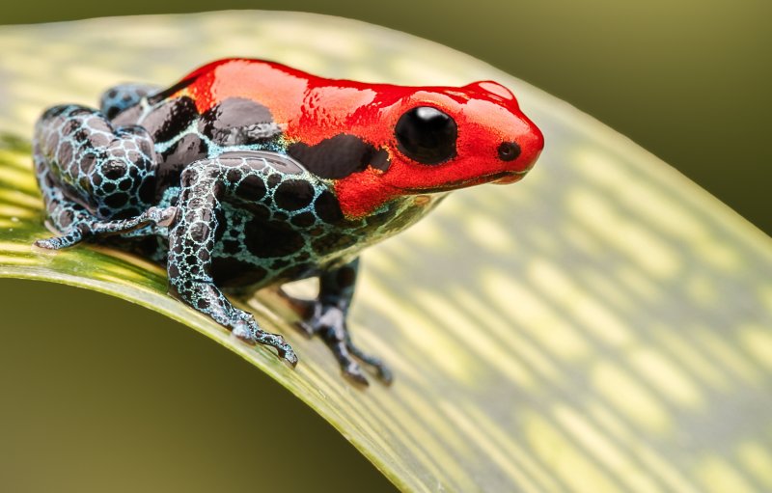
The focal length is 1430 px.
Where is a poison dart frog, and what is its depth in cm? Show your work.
Location: (268, 181)
Edge pixels: (44, 197), (535, 158)
Apparent size = sqrt((535 - 44)**2 + (197 - 158)**2) = 493 px
Real size ~ 1.6 cm
Distance from the camera = focal length * real size / apparent size = 1430 * 1.6 / 493 = 4.6 cm
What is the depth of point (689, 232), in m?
0.055
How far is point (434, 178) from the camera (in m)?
0.045
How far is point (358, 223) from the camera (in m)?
0.046
